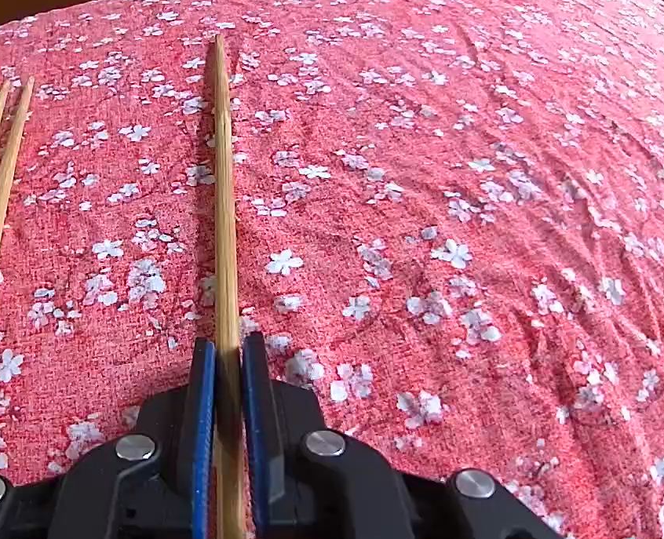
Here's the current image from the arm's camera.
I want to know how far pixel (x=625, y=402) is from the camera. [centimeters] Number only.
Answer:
12.5
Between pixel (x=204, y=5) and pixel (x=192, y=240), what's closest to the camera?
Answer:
pixel (x=192, y=240)
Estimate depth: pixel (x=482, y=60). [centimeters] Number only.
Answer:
23.1
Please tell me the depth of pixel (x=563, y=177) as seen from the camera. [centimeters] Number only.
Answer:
18.0
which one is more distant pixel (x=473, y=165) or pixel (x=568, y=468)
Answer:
pixel (x=473, y=165)
